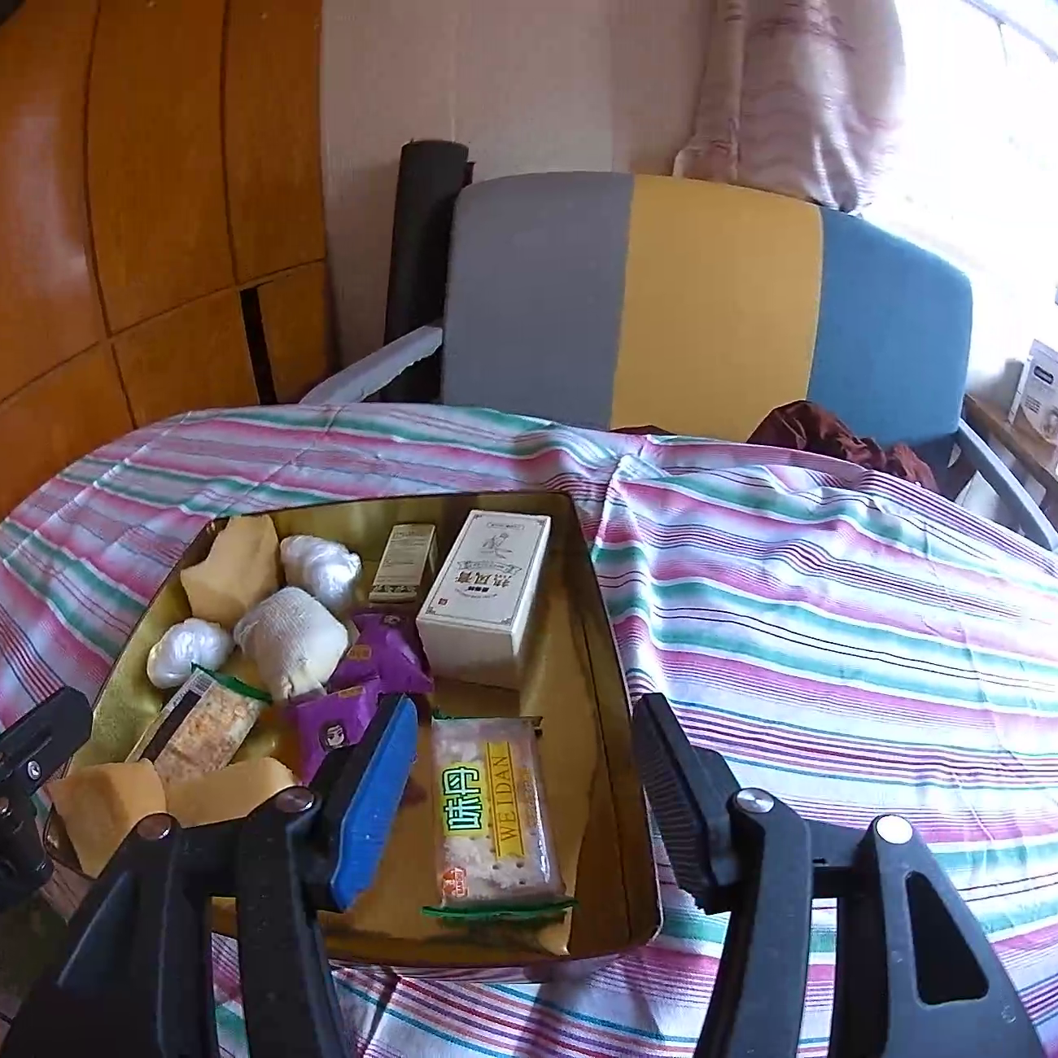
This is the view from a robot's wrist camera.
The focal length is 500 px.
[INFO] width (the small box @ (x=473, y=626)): 2 inches
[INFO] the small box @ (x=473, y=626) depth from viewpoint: 10 inches
